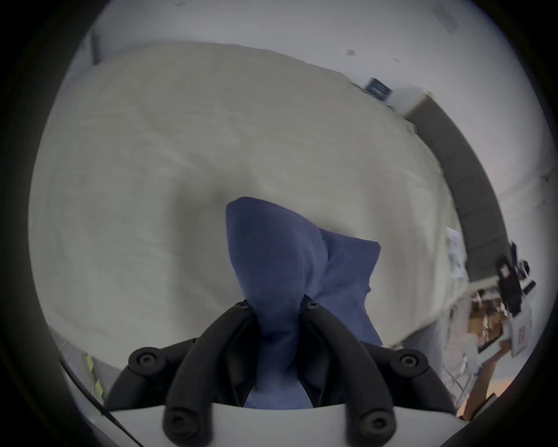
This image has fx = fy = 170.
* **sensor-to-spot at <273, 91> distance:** 33.4 centimetres
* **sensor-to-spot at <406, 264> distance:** 30.1 centimetres
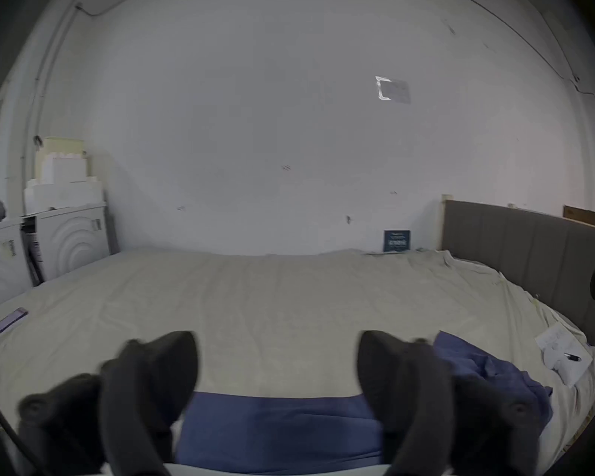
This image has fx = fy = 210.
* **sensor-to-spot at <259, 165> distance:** 109.8 centimetres
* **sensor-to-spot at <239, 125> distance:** 104.6 centimetres
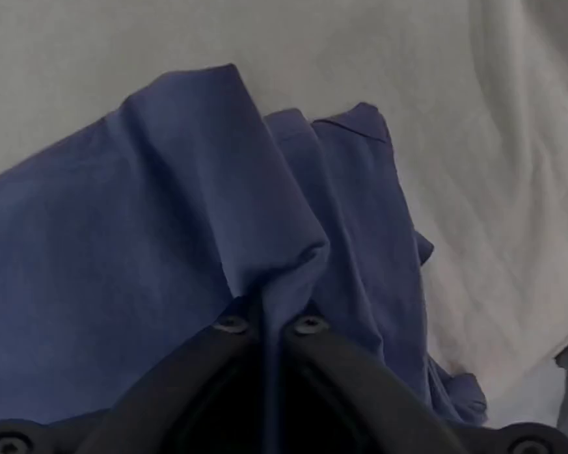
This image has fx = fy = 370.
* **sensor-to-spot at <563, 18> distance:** 17.3 centimetres
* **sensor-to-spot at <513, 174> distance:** 15.8 centimetres
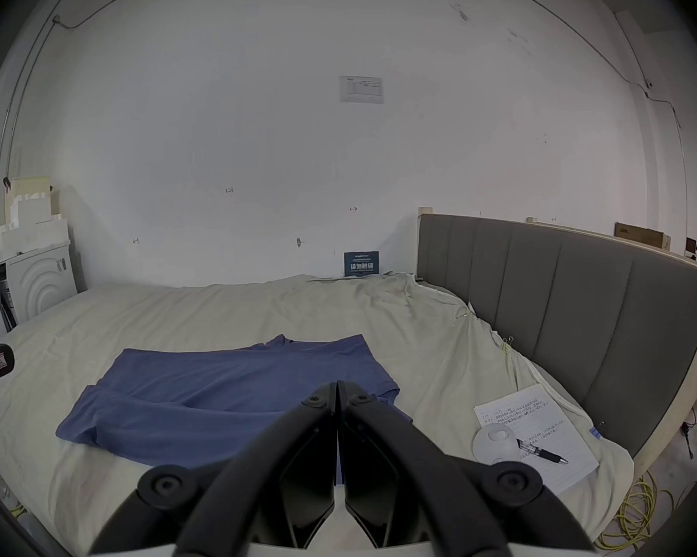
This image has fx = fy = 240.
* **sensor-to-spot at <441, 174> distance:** 115.7 centimetres
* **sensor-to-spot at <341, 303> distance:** 82.4 centimetres
